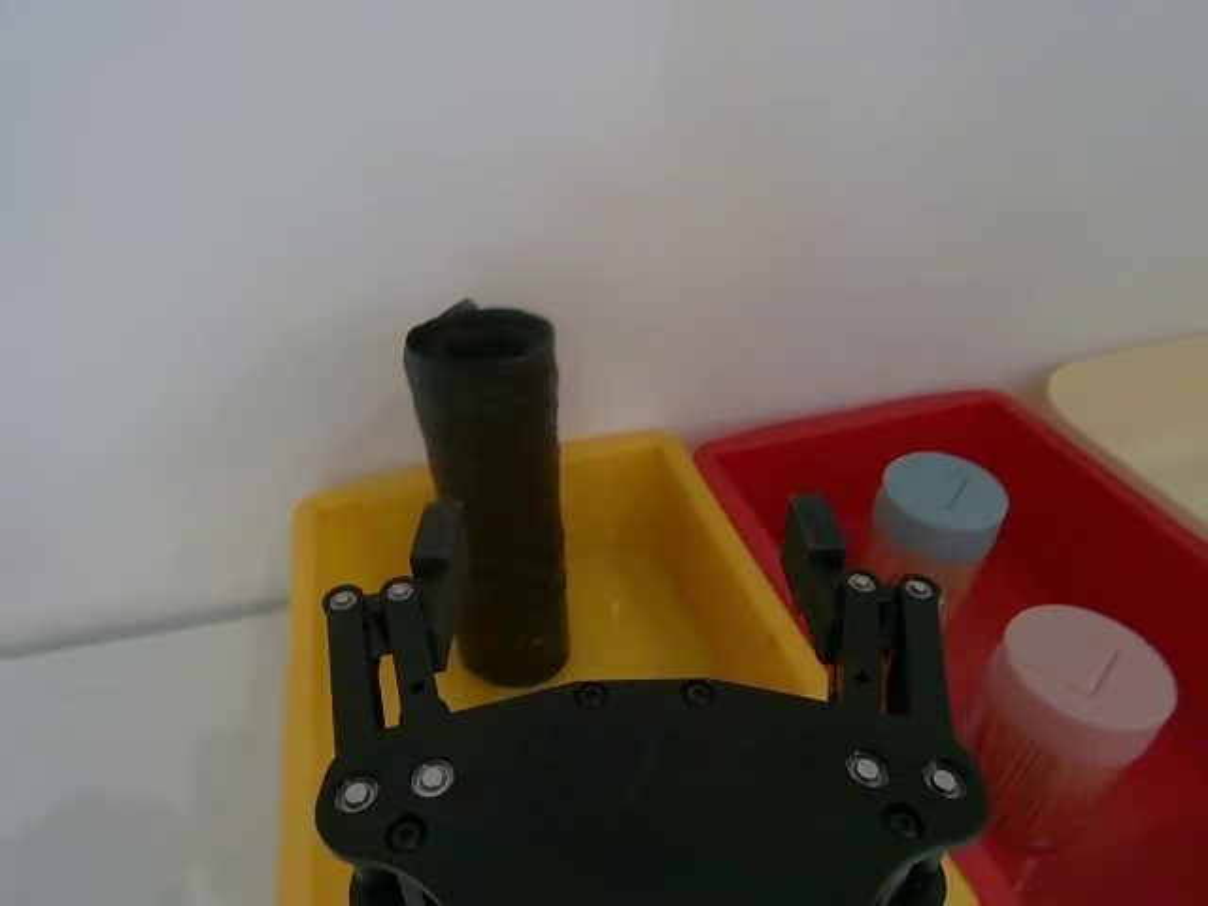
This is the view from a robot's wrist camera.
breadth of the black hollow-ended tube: 46 mm
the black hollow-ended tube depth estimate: 262 mm
